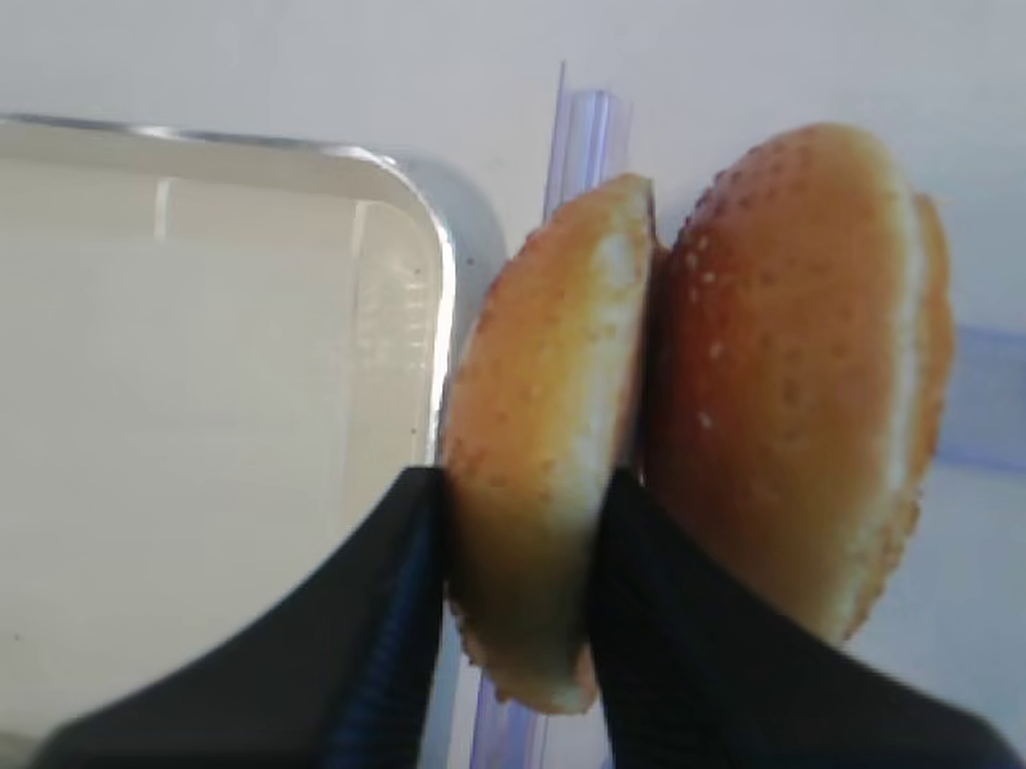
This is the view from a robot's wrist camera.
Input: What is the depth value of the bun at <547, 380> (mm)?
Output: around 99 mm
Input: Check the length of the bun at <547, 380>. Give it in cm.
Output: around 7.2 cm
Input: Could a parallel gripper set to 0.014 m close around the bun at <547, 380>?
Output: no
